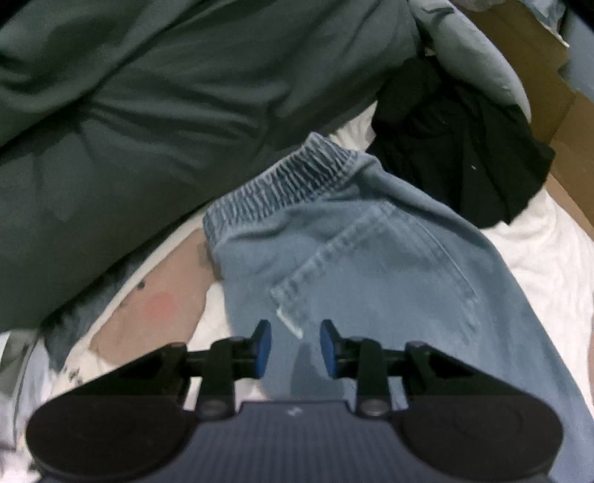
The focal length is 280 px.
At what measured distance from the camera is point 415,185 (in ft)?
0.85

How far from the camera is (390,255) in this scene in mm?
227

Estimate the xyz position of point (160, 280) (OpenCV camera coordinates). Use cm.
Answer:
(-12.6, 2.4, 23.0)

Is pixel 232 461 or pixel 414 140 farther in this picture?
pixel 414 140

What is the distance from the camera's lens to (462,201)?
252mm

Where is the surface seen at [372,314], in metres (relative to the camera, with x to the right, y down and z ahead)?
(0.058, 0.047, 0.210)

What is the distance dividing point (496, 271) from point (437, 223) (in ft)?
0.25

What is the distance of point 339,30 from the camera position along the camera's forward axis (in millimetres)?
207

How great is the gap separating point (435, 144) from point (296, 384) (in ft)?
0.86

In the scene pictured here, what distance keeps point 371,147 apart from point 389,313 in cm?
18.2

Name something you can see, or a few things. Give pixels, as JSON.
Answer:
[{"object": "printed bedsheet", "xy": [549, 260]}]

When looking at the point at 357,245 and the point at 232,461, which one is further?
the point at 357,245

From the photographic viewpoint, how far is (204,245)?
0.24 meters

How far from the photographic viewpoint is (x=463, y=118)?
9.39 inches

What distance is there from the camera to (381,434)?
0.155ft

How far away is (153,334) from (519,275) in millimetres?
391

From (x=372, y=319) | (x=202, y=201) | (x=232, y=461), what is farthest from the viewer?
(x=202, y=201)

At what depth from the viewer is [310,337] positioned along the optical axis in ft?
0.65
